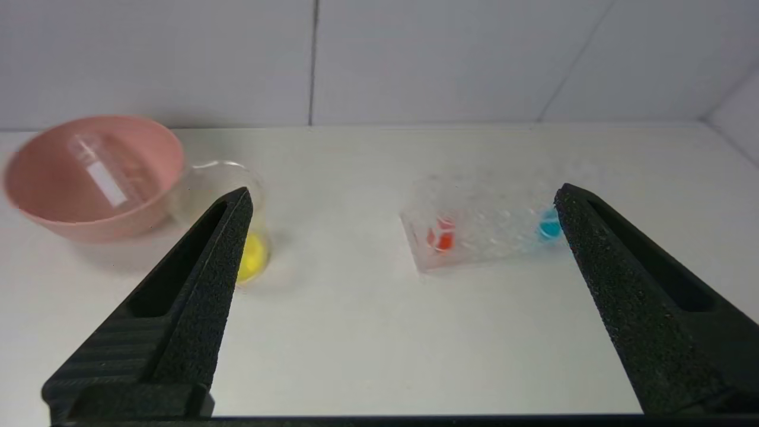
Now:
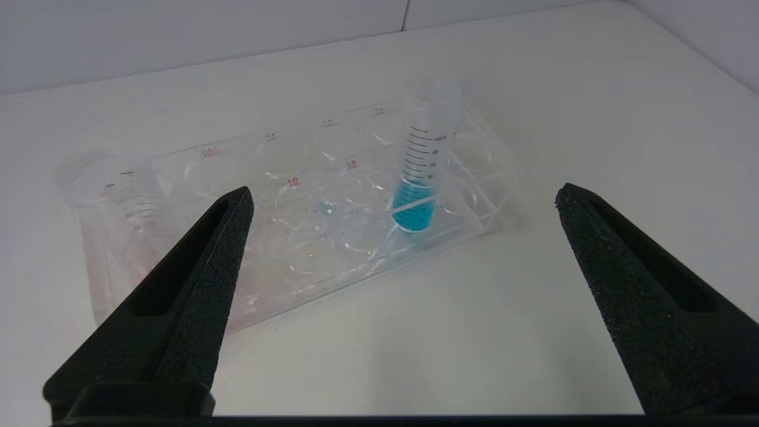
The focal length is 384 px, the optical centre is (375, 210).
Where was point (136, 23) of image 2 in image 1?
[406, 99]
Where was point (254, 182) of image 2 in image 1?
[457, 195]
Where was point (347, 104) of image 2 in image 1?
[507, 161]
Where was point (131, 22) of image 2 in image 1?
[404, 98]
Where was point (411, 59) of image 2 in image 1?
[547, 138]
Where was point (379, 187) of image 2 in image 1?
[526, 212]
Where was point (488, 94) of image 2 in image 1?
[597, 169]
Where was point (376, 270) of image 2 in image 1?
[524, 256]
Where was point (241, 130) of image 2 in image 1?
[448, 165]
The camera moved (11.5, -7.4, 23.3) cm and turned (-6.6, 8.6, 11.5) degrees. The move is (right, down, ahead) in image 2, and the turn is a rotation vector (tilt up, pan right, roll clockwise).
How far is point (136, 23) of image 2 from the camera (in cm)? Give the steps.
Match in image 1: (406, 99)
Lens distortion: small
With the camera's turn undone = (406, 99) rotated by (6.6, -8.6, -11.5) degrees = (320, 51)
Disparity in x = 320 - 136 = 184 px
Pixels from centre = 320 - 375 = -55 px
Depth = (focal length * move right - pixels from centre * move ahead) / disparity = (384 * 11.5 - (-55) * 23.3) / 184 = (4416 - (-1281.5)) / 184 = 5697.5 / 184 = 31.0 cm
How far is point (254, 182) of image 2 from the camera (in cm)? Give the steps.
Match in image 1: (457, 195)
Lens distortion: small
With the camera's turn undone = (457, 195) rotated by (6.6, -8.6, -11.5) degrees = (390, 141)
Disparity in x = 390 - 254 = 136 px
Pixels from centre = 390 - 375 = 15 px
Depth = (focal length * move right - pixels from centre * move ahead) / disparity = (384 * 11.5 - 15 * 23.3) / 136 = (4416 - 349.5) / 136 = 4066.5 / 136 = 29.9 cm
